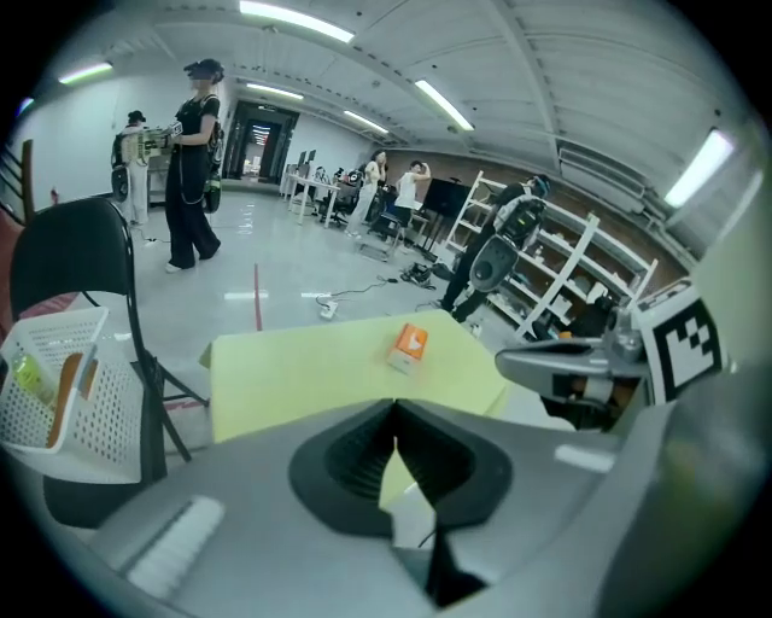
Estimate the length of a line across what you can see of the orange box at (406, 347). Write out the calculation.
Physical size ≈ 8.8 cm
Edge pixels: (395, 342), (422, 355)
Size in the image = √((422 − 395)² + (355 − 342)²) = 30 px
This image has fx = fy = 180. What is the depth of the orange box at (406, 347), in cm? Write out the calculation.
Distance from the camera = focal length × physical size ÷ size in the image = 180 × 8.8 ÷ 30 = 52.8 cm
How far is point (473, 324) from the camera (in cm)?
198.2
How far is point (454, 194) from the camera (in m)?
3.271
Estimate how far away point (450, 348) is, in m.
0.721
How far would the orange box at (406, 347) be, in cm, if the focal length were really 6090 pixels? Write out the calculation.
Distance from the camera = focal length × physical size ÷ size in the image = 6090 × 8.8 ÷ 30 = 1786.4 cm
